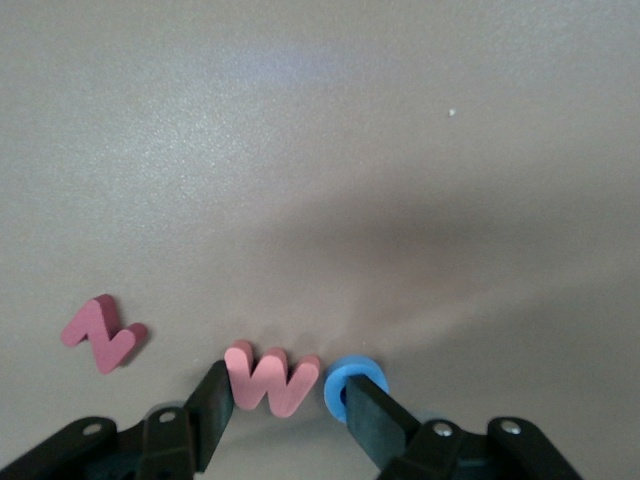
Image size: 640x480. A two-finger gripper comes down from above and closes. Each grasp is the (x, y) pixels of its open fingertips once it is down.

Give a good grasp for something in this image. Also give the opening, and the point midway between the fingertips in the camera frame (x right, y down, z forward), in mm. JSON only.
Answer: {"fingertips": [[60, 293], [150, 374]], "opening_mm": 48, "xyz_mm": [-86, 37, 153]}

